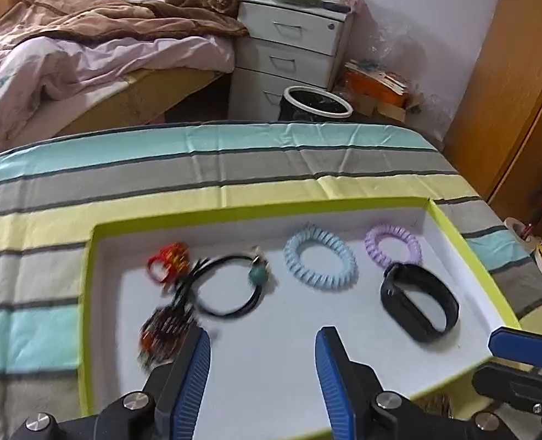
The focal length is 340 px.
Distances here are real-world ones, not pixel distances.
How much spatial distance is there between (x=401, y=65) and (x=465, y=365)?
1.575 meters

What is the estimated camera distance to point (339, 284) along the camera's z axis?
231 millimetres

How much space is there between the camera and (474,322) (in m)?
0.227

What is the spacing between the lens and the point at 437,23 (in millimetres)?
1246

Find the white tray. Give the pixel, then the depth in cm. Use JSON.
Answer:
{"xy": [356, 327], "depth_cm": 21.1}

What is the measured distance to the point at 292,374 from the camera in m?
0.180

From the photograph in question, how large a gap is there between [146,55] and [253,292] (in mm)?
855

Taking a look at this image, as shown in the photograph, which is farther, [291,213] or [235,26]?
[235,26]

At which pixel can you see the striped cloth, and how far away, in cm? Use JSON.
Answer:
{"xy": [60, 216], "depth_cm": 24.2}

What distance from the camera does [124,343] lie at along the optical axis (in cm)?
17.6

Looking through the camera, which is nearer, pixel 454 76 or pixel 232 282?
pixel 232 282

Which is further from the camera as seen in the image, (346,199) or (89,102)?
(89,102)

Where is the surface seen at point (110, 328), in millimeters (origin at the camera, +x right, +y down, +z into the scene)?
(-97, 64, 179)

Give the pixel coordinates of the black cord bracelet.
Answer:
(227,285)

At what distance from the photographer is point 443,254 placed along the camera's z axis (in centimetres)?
27.0

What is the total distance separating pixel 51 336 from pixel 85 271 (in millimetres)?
50

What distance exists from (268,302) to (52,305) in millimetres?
145

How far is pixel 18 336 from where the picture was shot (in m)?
0.160

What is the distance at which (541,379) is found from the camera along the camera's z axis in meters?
0.103

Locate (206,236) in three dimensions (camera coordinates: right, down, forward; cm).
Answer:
(-4.5, 1.1, 23.5)
